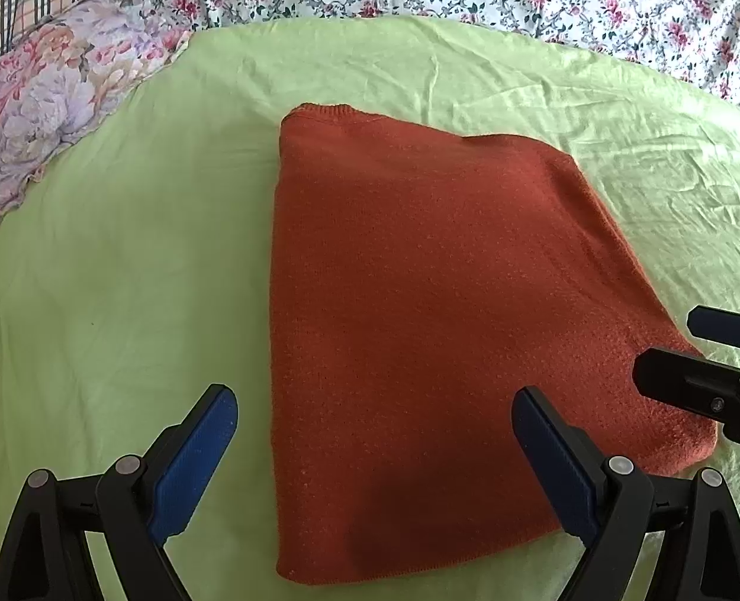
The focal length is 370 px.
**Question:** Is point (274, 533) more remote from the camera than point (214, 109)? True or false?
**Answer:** False.

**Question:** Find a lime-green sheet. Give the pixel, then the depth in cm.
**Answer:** (86, 274), 22 centimetres

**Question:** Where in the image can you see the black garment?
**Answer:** This image doesn't seem to have a black garment in it.

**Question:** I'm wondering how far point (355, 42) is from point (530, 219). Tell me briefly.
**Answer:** That's roughly 36 centimetres.

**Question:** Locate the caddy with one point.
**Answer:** I can't see the caddy here.

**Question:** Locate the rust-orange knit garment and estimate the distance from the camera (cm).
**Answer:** (429, 316), 17 centimetres

